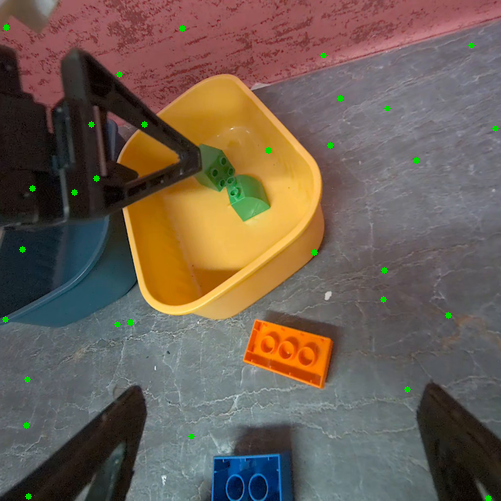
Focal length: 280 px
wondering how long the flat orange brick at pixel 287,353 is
In real life, the flat orange brick at pixel 287,353 is about 2.6in long.
